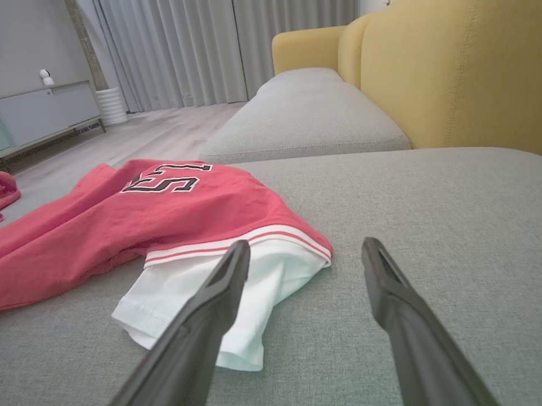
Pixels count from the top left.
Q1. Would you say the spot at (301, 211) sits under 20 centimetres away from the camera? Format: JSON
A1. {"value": false}

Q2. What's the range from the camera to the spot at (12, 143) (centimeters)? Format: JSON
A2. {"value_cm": 210.7}

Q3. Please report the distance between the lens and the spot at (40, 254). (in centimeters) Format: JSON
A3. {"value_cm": 24.9}

